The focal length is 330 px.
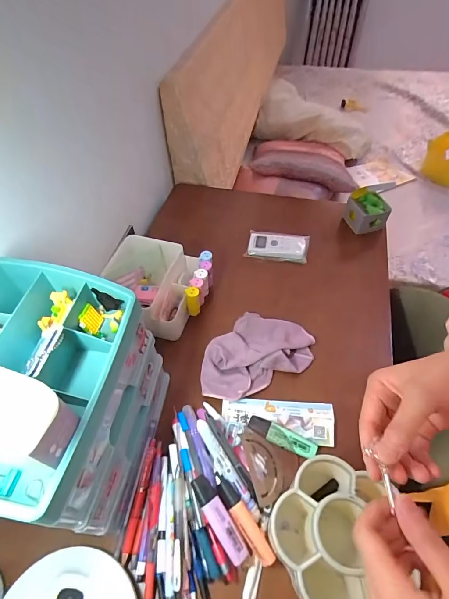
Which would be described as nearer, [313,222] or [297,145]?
[313,222]

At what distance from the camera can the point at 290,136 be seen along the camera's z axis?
172.0 cm

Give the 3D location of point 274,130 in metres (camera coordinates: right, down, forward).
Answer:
(0.252, -0.856, 1.695)

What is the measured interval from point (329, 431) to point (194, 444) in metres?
0.203

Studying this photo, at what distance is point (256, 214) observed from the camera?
31.57 inches

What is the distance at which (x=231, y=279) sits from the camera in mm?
701

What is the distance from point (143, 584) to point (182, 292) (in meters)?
0.417

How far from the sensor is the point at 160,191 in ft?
2.861

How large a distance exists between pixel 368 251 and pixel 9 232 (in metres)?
0.835

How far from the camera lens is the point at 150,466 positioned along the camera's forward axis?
45.6cm

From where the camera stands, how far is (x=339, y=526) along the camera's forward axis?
16.83 inches

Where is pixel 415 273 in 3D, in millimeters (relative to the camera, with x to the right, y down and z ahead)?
(659, -89, 1155)

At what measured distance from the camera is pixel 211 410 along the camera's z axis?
528mm

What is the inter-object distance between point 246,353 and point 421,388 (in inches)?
13.29

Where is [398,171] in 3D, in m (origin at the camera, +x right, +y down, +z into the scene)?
(0.811, -0.596, 1.560)

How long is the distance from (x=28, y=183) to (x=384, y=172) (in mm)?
1528

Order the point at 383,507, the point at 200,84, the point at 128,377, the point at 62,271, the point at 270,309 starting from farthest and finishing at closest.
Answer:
the point at 200,84 → the point at 270,309 → the point at 128,377 → the point at 62,271 → the point at 383,507

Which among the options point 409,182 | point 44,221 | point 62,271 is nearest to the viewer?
point 62,271

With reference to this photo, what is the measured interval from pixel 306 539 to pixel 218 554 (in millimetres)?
110

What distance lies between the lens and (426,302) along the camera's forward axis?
71.7 cm

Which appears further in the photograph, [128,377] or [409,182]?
[409,182]

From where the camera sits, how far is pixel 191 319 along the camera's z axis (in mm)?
644

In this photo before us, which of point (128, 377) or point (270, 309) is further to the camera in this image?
point (270, 309)
